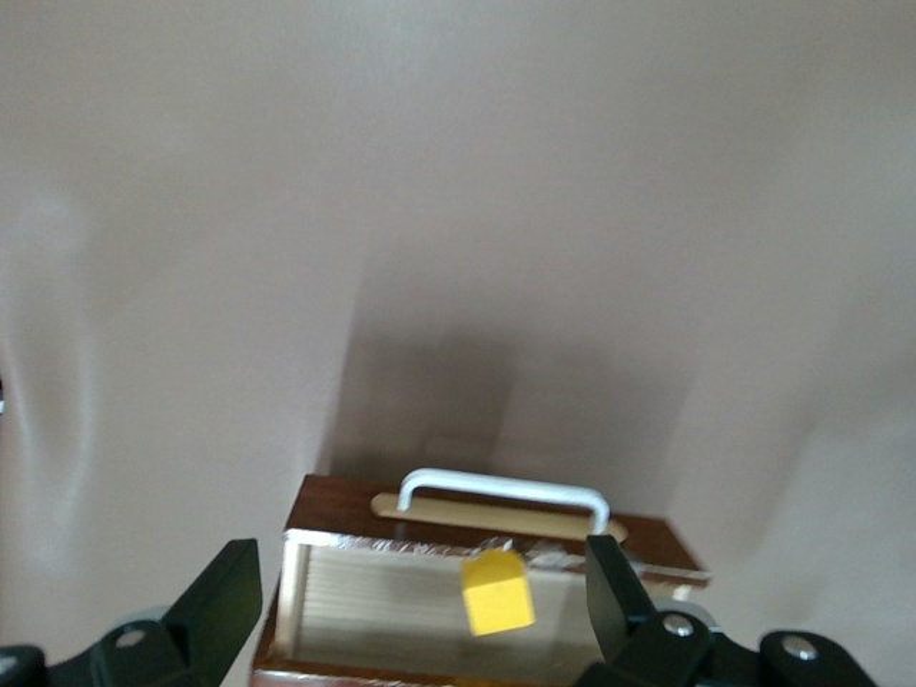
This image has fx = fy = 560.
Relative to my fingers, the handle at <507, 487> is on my right.
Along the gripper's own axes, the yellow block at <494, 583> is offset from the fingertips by 1.5 in right, 6.1 in down and 9.8 in forward.
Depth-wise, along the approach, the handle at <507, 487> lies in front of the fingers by 10.0 in.
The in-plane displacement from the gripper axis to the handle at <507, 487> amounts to 1.9 in right and 3.1 in down.
